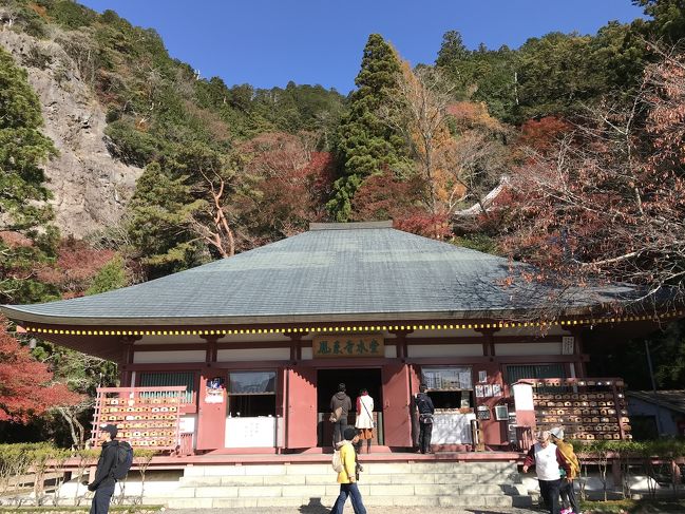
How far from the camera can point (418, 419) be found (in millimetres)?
10264

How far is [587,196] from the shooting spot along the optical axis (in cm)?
1033

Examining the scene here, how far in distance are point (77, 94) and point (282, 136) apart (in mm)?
17095

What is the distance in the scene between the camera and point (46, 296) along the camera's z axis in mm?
17933

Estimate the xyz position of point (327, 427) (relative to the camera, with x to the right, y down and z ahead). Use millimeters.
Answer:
(-379, 4381, 12649)

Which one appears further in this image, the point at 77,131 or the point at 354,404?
the point at 77,131

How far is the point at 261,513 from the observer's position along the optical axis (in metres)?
7.82

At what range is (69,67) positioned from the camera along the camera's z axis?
41335 mm

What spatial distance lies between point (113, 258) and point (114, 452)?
20.9 meters

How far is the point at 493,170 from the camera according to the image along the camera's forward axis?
2896 cm

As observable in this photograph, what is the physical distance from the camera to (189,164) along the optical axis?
96.7ft

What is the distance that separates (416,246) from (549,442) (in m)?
8.94

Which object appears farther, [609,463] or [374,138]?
[374,138]

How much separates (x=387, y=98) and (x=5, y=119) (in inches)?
843

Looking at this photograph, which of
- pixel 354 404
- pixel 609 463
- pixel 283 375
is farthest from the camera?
pixel 354 404

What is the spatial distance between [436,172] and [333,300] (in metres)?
20.1

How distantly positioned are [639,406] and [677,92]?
33.7 ft

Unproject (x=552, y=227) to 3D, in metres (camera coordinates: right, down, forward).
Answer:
(6.59, -0.93, 15.49)

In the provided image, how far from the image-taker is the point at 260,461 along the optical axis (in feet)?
31.4

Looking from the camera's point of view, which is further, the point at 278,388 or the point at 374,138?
the point at 374,138

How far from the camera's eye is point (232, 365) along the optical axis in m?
11.2

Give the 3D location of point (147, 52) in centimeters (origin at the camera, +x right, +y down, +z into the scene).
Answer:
(-2170, -2275, 5487)

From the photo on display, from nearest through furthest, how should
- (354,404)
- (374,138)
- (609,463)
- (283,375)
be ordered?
(609,463), (283,375), (354,404), (374,138)
